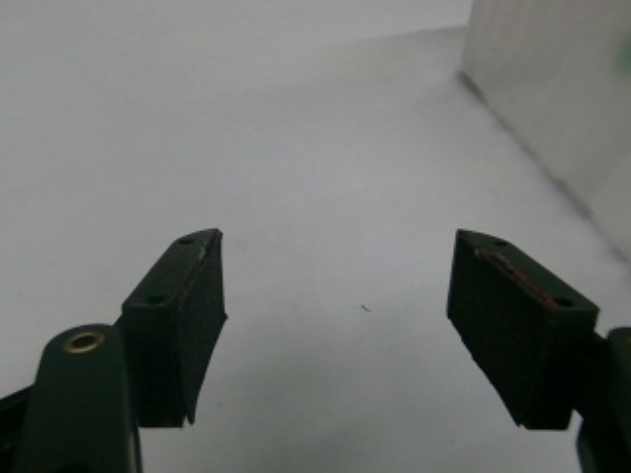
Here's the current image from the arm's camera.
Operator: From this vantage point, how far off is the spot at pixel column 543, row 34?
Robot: about 20.5 centimetres
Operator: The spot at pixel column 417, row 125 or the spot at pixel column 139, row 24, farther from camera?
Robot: the spot at pixel column 139, row 24
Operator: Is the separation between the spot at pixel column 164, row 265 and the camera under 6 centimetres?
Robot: no
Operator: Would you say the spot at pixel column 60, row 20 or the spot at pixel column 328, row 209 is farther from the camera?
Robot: the spot at pixel column 60, row 20
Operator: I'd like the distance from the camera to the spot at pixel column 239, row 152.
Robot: about 22.4 centimetres
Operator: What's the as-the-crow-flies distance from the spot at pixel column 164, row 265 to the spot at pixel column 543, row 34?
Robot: about 21.0 centimetres
